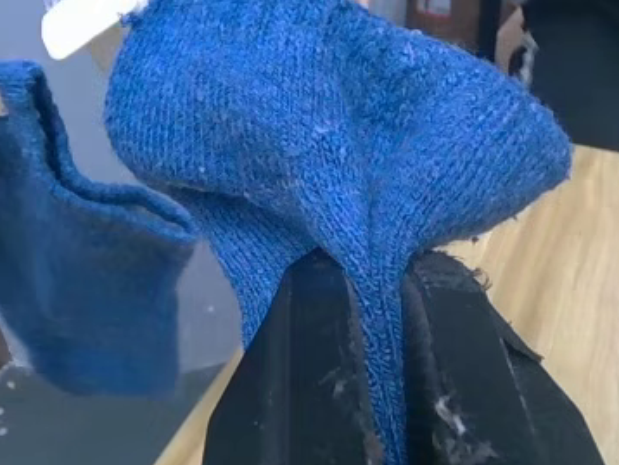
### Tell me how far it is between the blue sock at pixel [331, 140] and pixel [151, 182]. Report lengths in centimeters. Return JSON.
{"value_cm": 2.9}

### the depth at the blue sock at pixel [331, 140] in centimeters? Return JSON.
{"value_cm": 9.4}

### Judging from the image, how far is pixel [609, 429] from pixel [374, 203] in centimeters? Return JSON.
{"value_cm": 27.5}

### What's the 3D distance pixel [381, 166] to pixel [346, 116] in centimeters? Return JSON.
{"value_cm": 0.9}

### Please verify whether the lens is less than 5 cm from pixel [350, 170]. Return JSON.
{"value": false}

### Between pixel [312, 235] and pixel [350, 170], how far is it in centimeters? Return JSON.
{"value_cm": 1.0}

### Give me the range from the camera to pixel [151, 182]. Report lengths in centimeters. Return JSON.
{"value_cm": 10.3}

